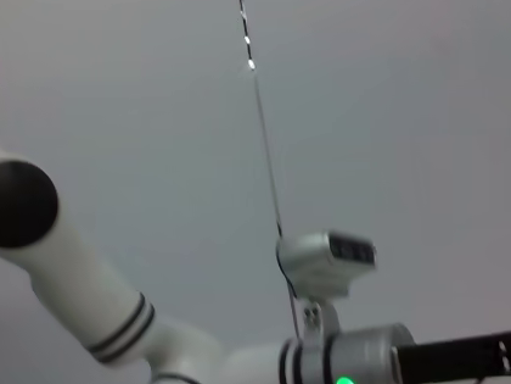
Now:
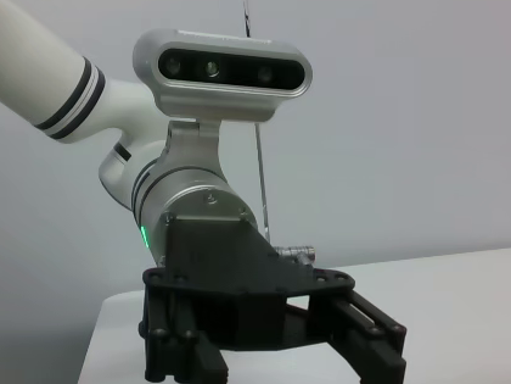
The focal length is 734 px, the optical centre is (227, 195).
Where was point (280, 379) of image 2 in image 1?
out of view
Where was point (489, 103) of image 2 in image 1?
[500, 251]
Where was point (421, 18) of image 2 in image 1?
[428, 181]
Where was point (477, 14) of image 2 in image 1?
[478, 173]
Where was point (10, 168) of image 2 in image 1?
[67, 345]
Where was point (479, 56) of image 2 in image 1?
[485, 210]
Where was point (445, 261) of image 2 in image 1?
out of view
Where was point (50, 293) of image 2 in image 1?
out of view
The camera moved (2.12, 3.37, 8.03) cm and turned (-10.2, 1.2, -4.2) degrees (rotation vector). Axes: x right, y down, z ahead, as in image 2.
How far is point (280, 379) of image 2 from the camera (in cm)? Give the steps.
Match in image 1: out of view, so can't triangulate
Estimated depth ~ 54.0 cm
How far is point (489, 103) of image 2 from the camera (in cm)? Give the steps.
Match in image 1: (500, 251)
Lens distortion: small
With the camera's turn undone = (500, 251) rotated by (10.2, -1.2, 4.2) degrees = (483, 139)
Parallax in y = 139 - 103 = 36 px
Pixels from centre = 139 - 195 = -56 px
Depth = (focal length * move down - pixels from centre * move ahead) / parallax = (734 * 3.37 - (-56) * 8.03) / 36 = (2473.58 - (-449.68)) / 36 = 2923.26 / 36 = 81.2 cm
